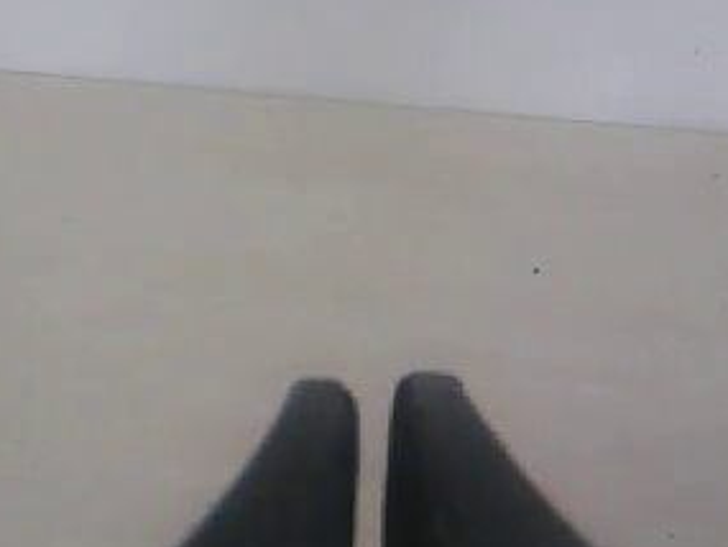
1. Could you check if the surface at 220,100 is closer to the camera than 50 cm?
Nope.
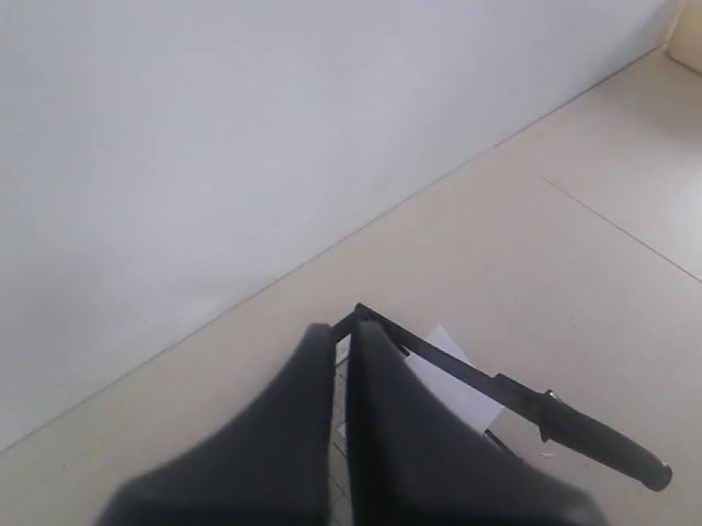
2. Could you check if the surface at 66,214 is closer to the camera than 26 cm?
Nope.
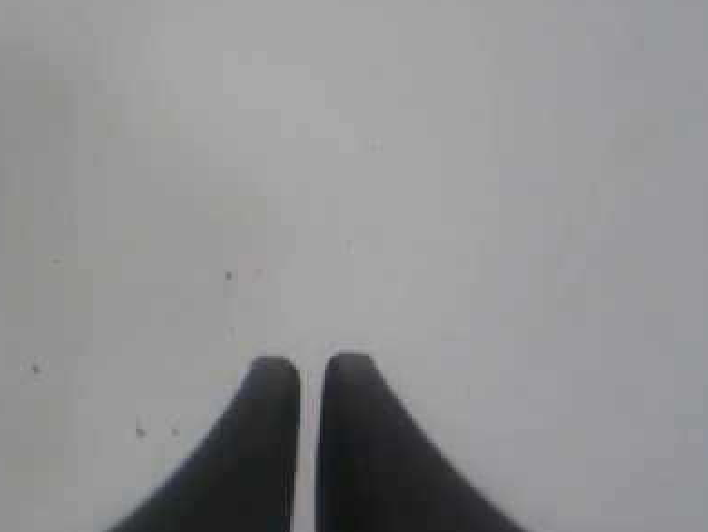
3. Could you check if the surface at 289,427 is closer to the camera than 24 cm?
Yep.
